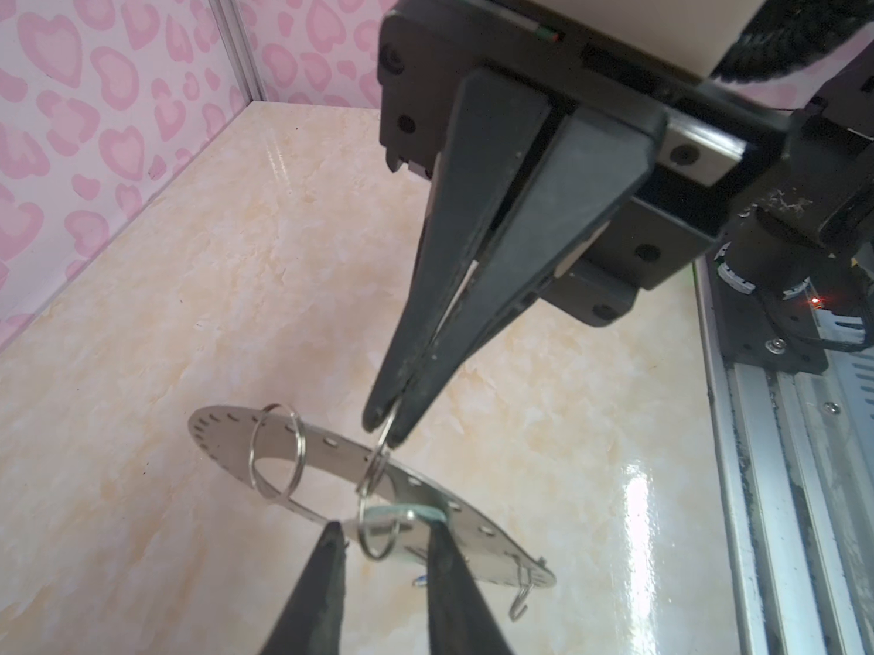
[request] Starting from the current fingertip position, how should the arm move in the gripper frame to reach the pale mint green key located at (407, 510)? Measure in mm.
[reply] That's 5 mm right, 4 mm up and 4 mm forward.
